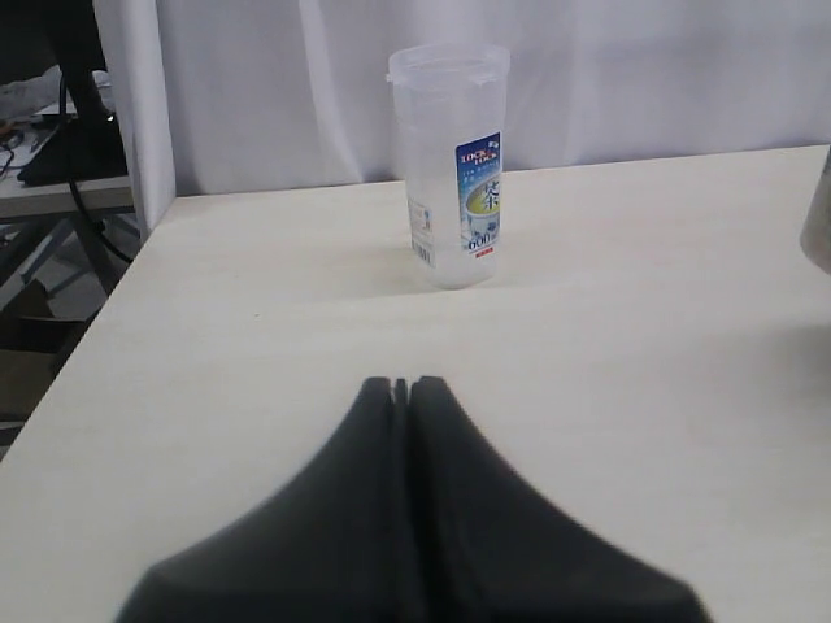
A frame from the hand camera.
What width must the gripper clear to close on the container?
0.072 m.
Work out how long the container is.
0.178 m.
